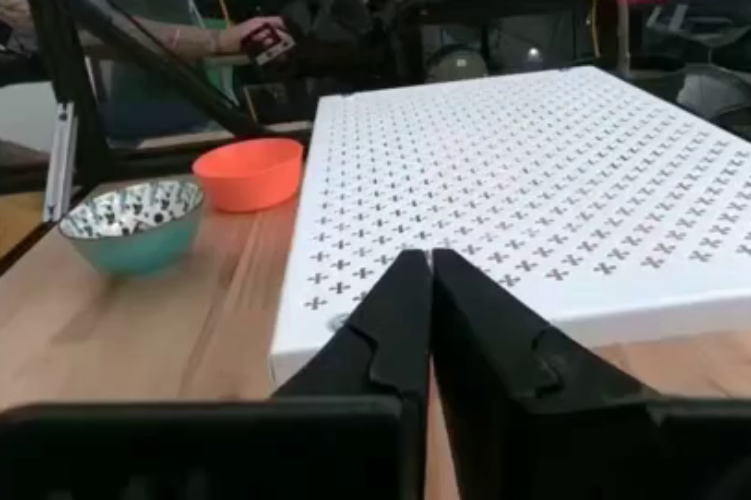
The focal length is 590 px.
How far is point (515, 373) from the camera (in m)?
0.06
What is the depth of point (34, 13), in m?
0.69
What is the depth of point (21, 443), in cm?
3.4
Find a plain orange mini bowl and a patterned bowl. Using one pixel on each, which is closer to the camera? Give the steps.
Plain orange mini bowl: at (227, 179), depth ~ 61.2 cm
Patterned bowl: at (130, 235), depth ~ 47.2 cm
Comparison: 47.2 < 61.2
Closer: patterned bowl
